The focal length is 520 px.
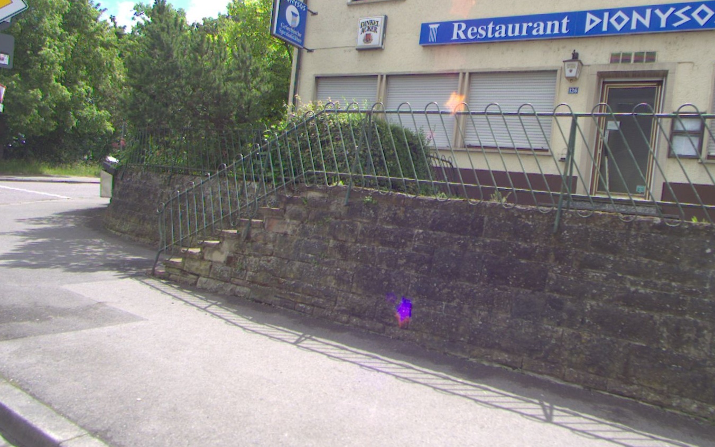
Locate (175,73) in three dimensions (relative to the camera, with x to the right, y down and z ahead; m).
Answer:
(-3.05, -2.44, 9.17)

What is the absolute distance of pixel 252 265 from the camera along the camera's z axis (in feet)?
21.3

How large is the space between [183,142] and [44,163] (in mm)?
23017

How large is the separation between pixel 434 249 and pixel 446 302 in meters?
0.55

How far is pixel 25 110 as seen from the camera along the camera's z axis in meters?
26.0

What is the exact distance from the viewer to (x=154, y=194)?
10303 mm

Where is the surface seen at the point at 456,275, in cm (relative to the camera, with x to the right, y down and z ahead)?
(97, 48, 498)

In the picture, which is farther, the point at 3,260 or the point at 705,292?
the point at 3,260

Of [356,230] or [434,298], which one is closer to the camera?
[434,298]

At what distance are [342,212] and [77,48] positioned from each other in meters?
27.2

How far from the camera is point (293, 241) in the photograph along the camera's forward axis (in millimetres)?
6255

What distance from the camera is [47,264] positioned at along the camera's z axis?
7.55 m

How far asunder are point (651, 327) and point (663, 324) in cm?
10

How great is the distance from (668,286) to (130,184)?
392 inches

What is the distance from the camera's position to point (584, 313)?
4.27m

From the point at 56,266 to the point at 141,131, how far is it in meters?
4.65

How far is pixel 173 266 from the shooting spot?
7.20 metres

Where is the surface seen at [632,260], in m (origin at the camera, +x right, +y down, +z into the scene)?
(2.31, 0.30, 4.18)

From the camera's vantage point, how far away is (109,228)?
36.7ft

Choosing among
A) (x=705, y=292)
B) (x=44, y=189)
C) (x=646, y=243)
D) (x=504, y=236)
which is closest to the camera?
(x=705, y=292)

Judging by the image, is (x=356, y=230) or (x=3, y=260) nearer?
(x=356, y=230)

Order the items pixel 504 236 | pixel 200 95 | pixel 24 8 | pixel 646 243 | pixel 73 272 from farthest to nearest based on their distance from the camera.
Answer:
1. pixel 200 95
2. pixel 73 272
3. pixel 24 8
4. pixel 504 236
5. pixel 646 243

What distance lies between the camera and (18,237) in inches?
372
